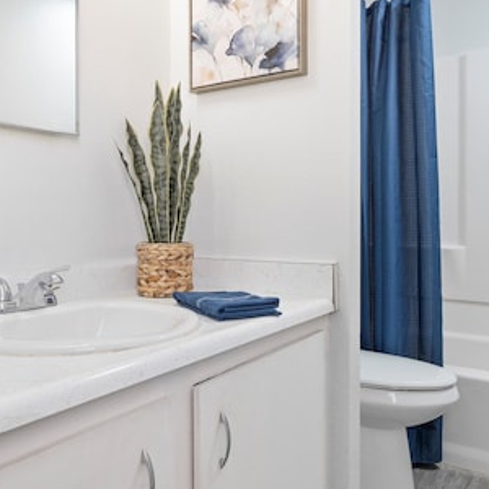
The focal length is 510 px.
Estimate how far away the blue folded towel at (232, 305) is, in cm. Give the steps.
Edges: (176, 302), (280, 302)
True size ≈ 23.5 cm
Size in the image = 280 - 176 = 104 px
Depth = focal length * true size / size in the image = 510 * 23.5 / 104 = 115.2 cm
